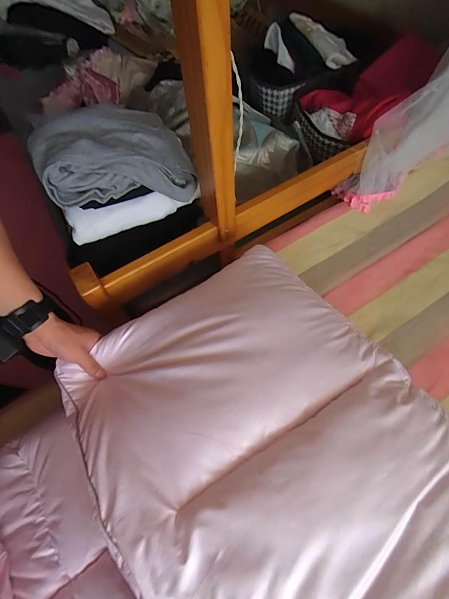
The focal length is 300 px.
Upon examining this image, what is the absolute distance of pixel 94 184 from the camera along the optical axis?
0.56m

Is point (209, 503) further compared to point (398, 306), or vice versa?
point (398, 306)

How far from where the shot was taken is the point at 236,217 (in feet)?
2.11

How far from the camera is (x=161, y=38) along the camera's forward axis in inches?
59.10

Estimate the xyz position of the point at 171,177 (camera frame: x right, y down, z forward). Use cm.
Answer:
(-10.6, -24.3, 58.8)

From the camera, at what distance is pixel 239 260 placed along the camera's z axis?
551 mm

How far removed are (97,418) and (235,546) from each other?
24.3 centimetres

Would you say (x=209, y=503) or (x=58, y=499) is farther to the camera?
(x=58, y=499)

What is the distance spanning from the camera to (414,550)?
29.4cm

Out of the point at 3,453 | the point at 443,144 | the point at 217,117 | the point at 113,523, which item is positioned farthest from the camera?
the point at 443,144

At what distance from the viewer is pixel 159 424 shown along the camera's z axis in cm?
38.7

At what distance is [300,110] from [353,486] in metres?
0.93

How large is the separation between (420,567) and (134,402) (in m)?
0.36

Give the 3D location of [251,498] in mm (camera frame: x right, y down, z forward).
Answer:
(29, 218, 325)

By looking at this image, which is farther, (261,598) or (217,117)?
(217,117)

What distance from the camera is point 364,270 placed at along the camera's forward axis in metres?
0.71

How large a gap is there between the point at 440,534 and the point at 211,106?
0.56m

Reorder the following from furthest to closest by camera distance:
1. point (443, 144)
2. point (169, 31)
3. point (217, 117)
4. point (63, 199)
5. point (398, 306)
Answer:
point (169, 31), point (443, 144), point (398, 306), point (63, 199), point (217, 117)

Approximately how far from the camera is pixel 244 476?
1.130ft

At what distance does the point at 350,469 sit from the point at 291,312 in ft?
0.69

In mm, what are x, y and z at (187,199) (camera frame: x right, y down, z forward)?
(-82, -218, 646)

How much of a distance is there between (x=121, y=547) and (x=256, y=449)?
18.5cm

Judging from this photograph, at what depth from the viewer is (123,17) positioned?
1.60m
